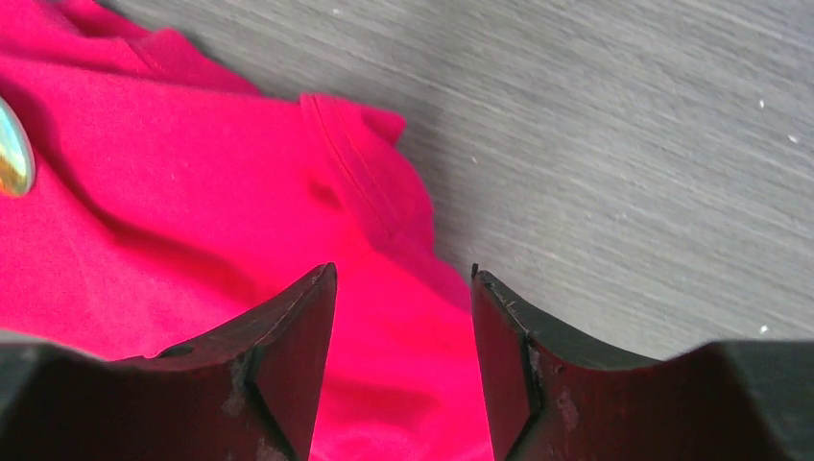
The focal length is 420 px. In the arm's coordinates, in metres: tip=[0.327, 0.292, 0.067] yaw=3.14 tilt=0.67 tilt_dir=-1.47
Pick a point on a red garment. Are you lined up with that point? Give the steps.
Red garment: at (213, 187)
Where the gripper would land if lowered vertically: (409, 251)
Gap right in the image: about -0.083 m
Gap up in the image: about 0.029 m
Image right, in the arm's axes = (cos(yaw), sin(yaw)) = (cos(3.14), sin(3.14)) = (-1.000, 0.002)
Image up, in the arm's axes = (-sin(yaw), cos(yaw)) = (-0.002, -1.000)
Move = gap right * image right + gap up * image up = -0.083 * (-1.000, 0.002) + 0.029 * (-0.002, -1.000) = (0.083, -0.029) m
Target = tip + move = (0.327, 0.292) + (0.083, -0.029) = (0.410, 0.263) m
Length of the move = sqrt(0.083^2 + (-0.029)^2) = 0.088 m
Lined up (within 0.02 m)? 0.088 >= 0.02, so no
